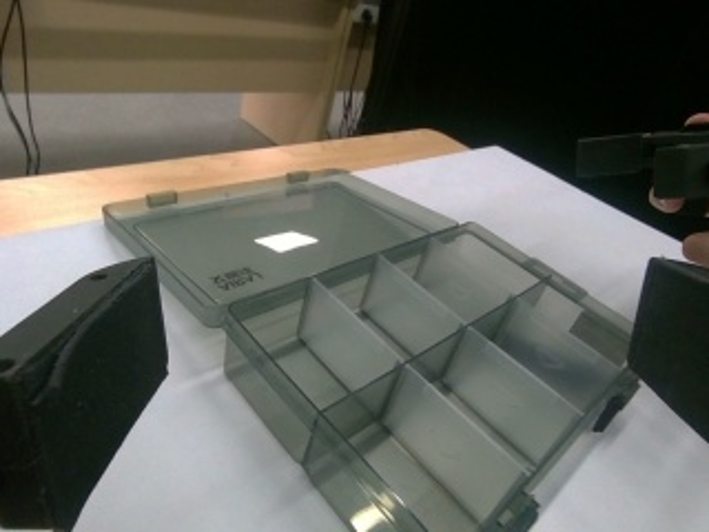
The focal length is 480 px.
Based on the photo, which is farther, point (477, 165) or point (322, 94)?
point (322, 94)

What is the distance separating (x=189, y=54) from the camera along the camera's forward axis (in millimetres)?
1438

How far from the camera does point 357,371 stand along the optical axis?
8.93 inches

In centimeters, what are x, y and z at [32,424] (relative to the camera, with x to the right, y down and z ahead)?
(-3.9, 1.9, 5.6)

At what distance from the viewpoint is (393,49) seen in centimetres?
140.2

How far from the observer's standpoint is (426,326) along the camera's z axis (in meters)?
0.251

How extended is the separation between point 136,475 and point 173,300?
0.102 m

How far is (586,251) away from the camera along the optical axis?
43.3 centimetres

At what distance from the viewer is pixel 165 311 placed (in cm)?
25.4

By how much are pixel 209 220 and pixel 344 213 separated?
4.17 inches

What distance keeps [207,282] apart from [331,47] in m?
1.658

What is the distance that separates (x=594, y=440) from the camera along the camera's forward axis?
0.830 feet

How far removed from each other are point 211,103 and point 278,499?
2452 millimetres

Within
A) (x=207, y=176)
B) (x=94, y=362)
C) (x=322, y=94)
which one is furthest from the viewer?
(x=322, y=94)

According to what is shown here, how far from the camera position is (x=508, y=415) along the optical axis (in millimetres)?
231

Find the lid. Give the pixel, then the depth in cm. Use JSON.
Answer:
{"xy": [280, 238], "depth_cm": 32.4}

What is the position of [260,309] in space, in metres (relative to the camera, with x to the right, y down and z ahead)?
(-0.044, 0.020, 0.221)

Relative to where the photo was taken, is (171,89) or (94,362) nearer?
(94,362)

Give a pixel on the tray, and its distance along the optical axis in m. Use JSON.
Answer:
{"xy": [430, 355], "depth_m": 0.223}
